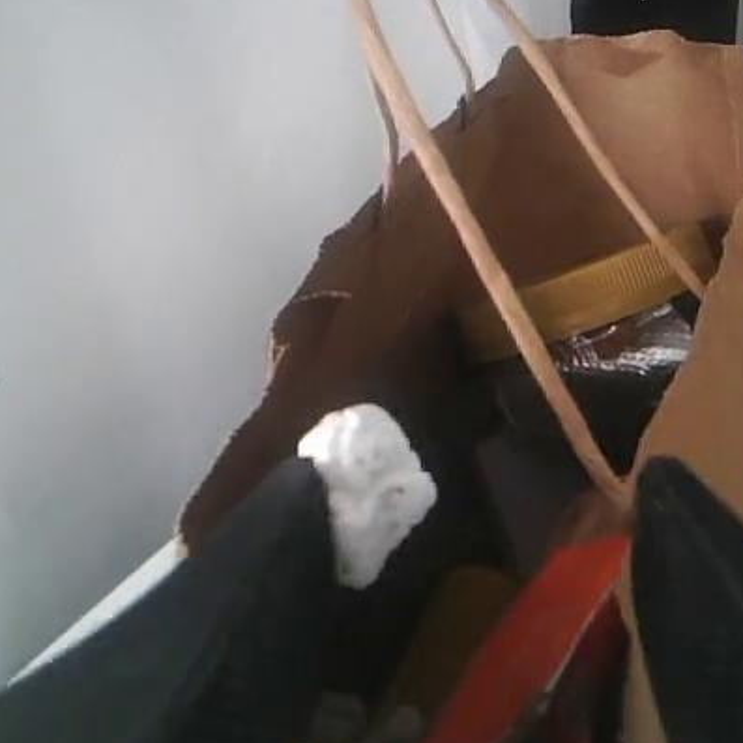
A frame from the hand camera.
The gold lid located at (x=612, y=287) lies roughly 0.180 meters from the fingertips.
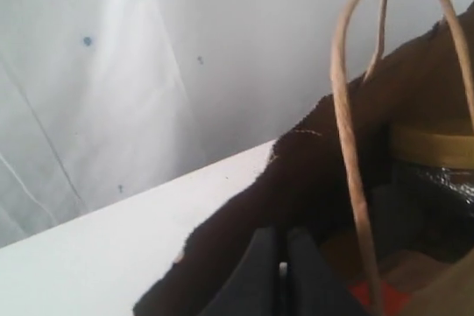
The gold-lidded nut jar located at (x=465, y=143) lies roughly 0.166 meters from the fingertips.
